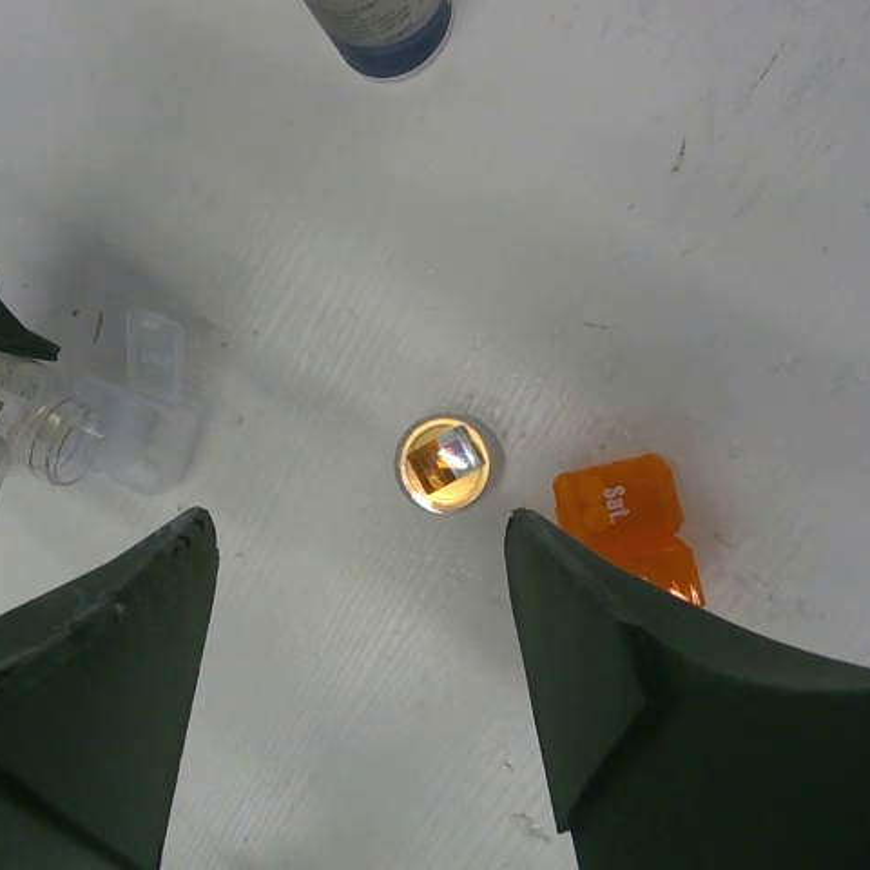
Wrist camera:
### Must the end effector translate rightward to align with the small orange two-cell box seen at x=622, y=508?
Yes

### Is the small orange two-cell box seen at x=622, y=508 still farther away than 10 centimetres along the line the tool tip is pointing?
No

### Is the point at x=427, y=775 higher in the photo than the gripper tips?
No

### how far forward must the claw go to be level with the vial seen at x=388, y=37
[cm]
20.1 centimetres

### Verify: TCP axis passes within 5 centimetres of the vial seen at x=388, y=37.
Yes

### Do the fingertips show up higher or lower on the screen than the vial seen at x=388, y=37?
Lower

